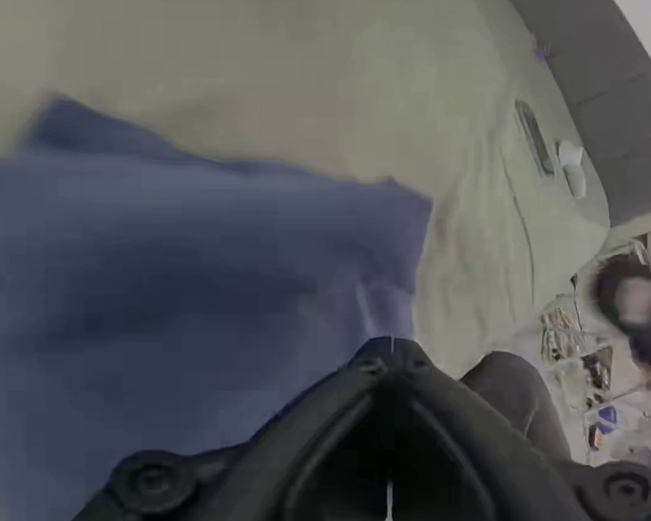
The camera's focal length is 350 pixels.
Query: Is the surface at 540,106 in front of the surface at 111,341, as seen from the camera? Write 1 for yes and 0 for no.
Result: 0
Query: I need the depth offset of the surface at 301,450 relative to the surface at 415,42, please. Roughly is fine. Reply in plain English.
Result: Depth difference is -260 mm.
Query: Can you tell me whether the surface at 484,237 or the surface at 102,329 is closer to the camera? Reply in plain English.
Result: The surface at 102,329, it seems.
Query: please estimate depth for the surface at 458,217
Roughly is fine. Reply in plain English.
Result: It's roughly 292 mm from the lens.
